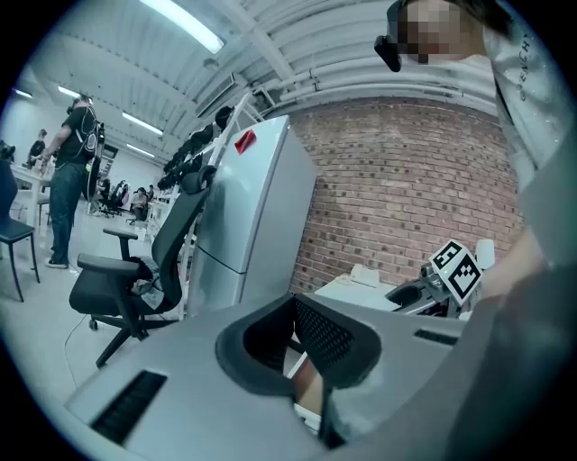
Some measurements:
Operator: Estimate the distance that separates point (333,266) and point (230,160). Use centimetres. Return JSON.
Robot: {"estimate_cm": 99.8}
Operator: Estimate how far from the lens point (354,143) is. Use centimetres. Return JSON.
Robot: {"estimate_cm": 100.6}
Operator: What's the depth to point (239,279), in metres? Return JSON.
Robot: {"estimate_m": 0.560}
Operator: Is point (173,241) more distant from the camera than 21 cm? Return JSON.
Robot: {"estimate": true}
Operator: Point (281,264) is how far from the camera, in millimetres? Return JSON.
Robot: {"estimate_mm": 846}
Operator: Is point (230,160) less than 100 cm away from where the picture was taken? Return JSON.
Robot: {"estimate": true}
